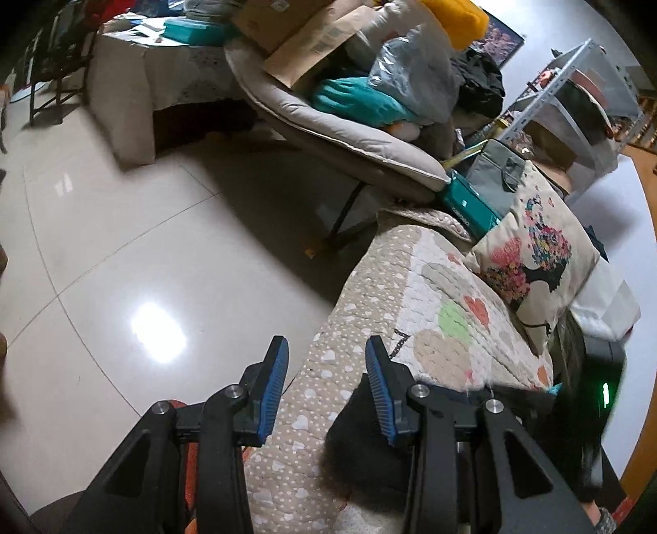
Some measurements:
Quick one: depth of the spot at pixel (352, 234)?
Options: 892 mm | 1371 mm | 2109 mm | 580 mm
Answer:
892 mm
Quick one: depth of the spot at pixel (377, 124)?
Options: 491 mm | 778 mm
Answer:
491 mm
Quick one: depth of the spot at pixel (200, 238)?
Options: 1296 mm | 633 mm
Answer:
633 mm
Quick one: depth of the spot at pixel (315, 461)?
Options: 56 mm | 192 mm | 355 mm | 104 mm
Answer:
192 mm
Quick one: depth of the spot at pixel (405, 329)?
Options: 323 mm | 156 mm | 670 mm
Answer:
323 mm
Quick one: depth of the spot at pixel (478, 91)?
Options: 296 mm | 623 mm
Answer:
623 mm
